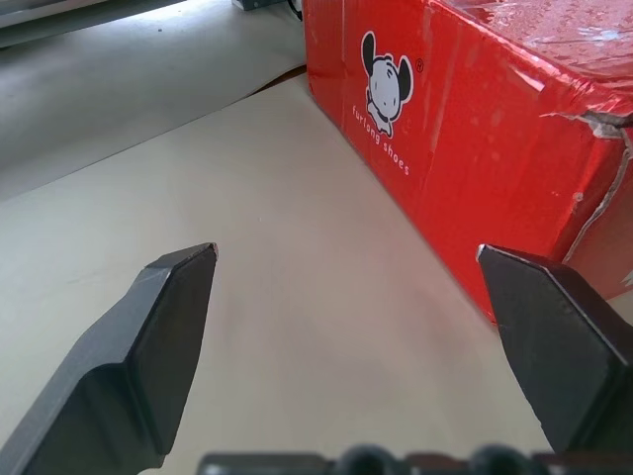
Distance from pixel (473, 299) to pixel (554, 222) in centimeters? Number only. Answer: 5.2
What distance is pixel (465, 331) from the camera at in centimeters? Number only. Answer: 13.5
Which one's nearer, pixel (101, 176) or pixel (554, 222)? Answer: pixel (554, 222)
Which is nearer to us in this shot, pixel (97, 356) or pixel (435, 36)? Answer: pixel (97, 356)
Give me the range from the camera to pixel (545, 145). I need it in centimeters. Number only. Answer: 9.5
